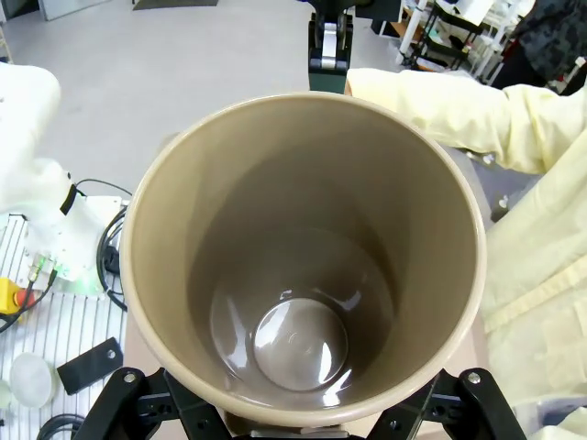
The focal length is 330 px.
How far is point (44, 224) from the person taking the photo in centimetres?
45.3

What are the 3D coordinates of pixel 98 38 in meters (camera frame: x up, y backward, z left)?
(1.684, -2.244, 1.765)

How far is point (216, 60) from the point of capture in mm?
2160

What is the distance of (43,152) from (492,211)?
2805mm

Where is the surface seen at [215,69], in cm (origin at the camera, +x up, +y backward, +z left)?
(110.6, -210.3, 56.8)

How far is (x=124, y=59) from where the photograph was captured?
6.848ft

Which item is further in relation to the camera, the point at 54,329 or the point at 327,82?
the point at 54,329

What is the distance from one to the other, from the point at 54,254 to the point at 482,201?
2.123 m

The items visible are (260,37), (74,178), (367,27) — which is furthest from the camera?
(367,27)

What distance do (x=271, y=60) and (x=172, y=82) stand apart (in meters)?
0.730

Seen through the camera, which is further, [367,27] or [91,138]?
[367,27]

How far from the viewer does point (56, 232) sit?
0.487 meters

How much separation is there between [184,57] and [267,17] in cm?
97.2

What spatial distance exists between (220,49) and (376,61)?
1266 mm

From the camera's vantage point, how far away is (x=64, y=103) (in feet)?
5.891

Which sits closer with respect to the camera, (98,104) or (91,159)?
(91,159)

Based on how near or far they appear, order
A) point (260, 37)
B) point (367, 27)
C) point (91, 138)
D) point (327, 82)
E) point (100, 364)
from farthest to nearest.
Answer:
1. point (367, 27)
2. point (260, 37)
3. point (91, 138)
4. point (100, 364)
5. point (327, 82)

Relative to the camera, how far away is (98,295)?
1.918 feet

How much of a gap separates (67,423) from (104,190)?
129.1 centimetres

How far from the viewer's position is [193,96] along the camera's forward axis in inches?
75.81

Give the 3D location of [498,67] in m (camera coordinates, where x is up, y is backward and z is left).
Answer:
(1.429, -2.348, -1.794)

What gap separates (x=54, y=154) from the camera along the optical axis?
1574 millimetres

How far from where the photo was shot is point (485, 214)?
1.807 m
